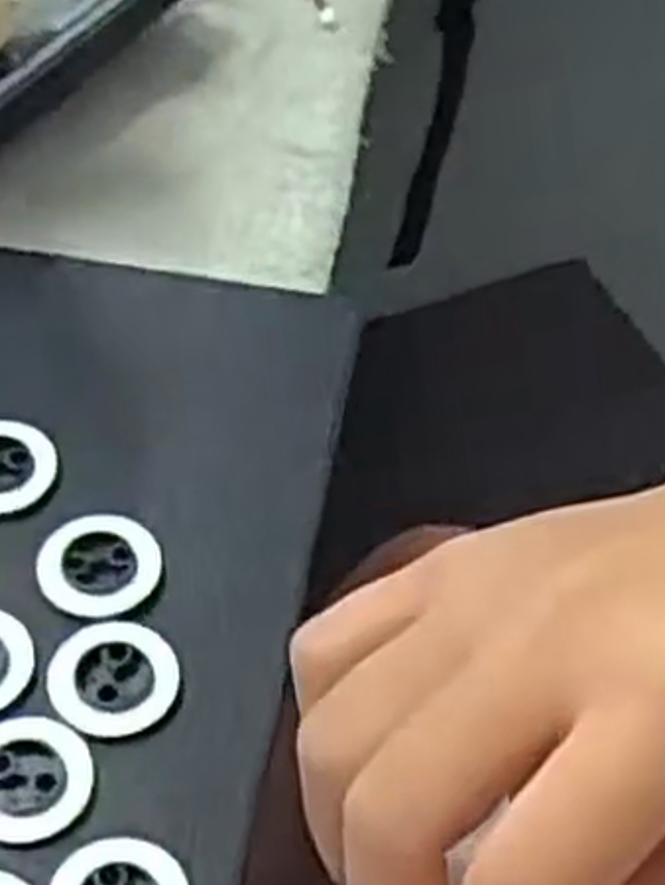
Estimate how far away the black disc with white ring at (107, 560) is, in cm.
32.7
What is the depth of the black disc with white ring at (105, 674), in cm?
31.0
